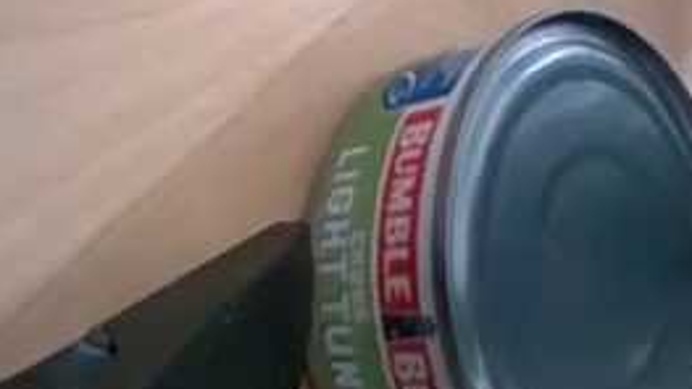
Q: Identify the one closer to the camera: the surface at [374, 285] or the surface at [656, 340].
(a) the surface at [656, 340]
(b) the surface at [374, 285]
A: (b)
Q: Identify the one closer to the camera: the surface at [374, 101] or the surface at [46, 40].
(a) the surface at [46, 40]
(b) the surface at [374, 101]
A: (a)
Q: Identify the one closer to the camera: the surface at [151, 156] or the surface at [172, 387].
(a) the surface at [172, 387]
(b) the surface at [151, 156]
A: (a)
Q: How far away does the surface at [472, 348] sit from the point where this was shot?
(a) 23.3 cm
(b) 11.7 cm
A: (b)
